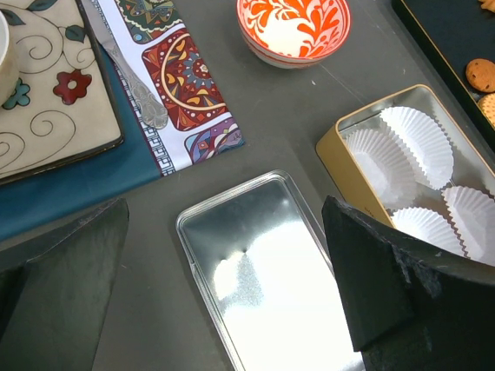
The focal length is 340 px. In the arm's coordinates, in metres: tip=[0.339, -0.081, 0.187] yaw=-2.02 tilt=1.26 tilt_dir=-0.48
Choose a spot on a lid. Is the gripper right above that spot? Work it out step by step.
Lid: at (269, 267)
Going straight down, the gripper lands at: (211, 254)
Gap right in the picture ≈ 0.052 m
Gap up in the picture ≈ -0.011 m
Picture right, in the arm's axes = (cos(yaw), sin(yaw)) = (cos(-2.02), sin(-2.02)) = (-0.434, -0.901)
Picture up, in the arm's axes = (-sin(yaw), cos(yaw)) = (0.901, -0.434)
Move = gap right × picture right + gap up × picture up = 0.052 × (-0.434, -0.901) + (-0.011) × (0.901, -0.434) = (-0.032, -0.042) m
Target = tip + move = (0.339, -0.081) + (-0.032, -0.042) = (0.307, -0.123) m
Distance to move = √((-0.032)² + (-0.042)²) = 0.053 m
Lined up (within 0.02 m)? 0.053 ≥ 0.02, so no
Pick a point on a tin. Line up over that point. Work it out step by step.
Tin: at (335, 149)
Going straight down, the gripper lands at: (211, 254)
Gap right in the picture ≈ 0.111 m
Gap up in the picture ≈ 0.090 m
Picture right, in the arm's axes = (cos(yaw), sin(yaw)) = (cos(-2.02), sin(-2.02)) = (-0.434, -0.901)
Picture up, in the arm's axes = (-sin(yaw), cos(yaw)) = (0.901, -0.434)
Move = gap right × picture right + gap up × picture up = 0.111 × (-0.434, -0.901) + 0.090 × (0.901, -0.434) = (0.033, -0.139) m
Target = tip + move = (0.339, -0.081) + (0.033, -0.139) = (0.372, -0.220) m
Distance to move = √(0.033² + (-0.139)²) = 0.143 m
Lined up before the move (within 0.02 m)? 0.143 ≥ 0.02, so no
